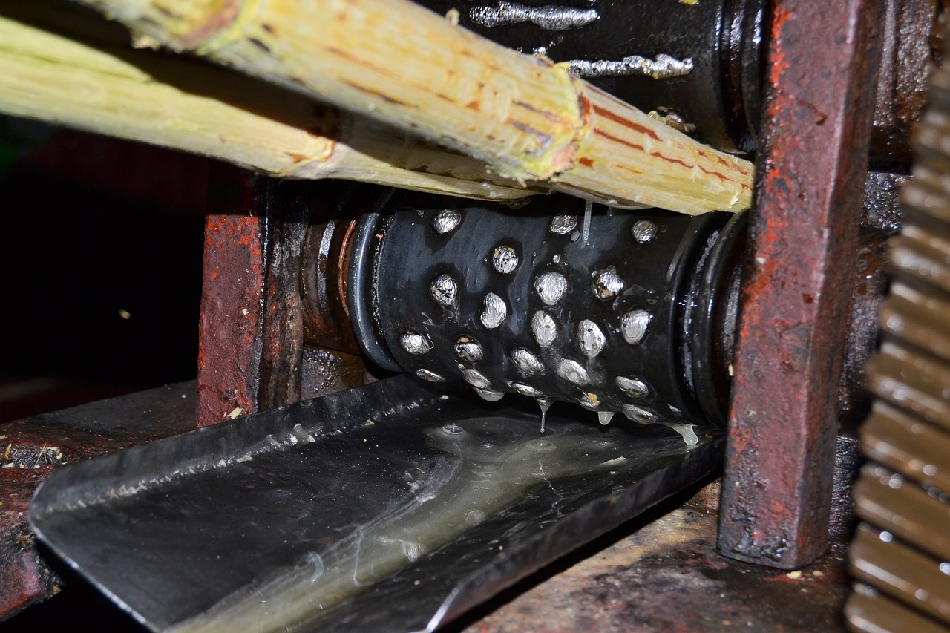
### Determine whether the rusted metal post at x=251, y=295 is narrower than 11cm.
yes

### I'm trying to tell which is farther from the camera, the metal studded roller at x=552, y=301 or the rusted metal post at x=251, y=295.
the rusted metal post

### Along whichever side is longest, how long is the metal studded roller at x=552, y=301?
21.0cm

